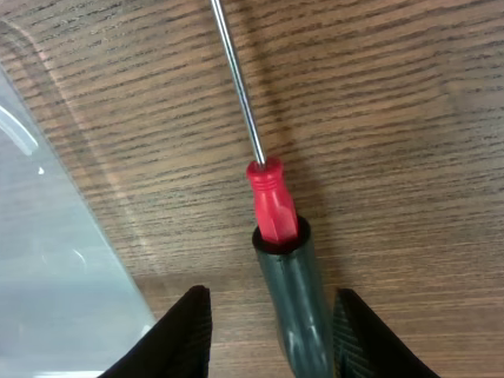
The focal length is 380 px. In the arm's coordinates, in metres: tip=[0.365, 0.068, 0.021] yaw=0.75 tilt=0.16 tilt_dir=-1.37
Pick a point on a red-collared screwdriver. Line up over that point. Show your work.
Red-collared screwdriver: at (274, 203)
Spot straight below the gripper: (277, 256)
Offset right in the picture ≈ -0.001 m
Offset up in the picture ≈ 0.016 m
Picture right, in the arm's axes = (cos(yaw), sin(yaw)) = (cos(0.75), sin(0.75)) = (0.732, 0.682)
Picture up, in the arm's axes = (-sin(yaw), cos(yaw)) = (-0.682, 0.732)
Move = offset right × picture right + offset up × picture up = -0.001 × (0.732, 0.682) + 0.016 × (-0.682, 0.732) = (-0.012, 0.011) m
New position = tip + move = (0.365, 0.068) + (-0.012, 0.011) = (0.353, 0.079) m
Distance to move = √((-0.012)² + 0.011²) = 0.016 m
Lined up to begin with (within 0.02 m)? 0.016 < 0.02, so yes
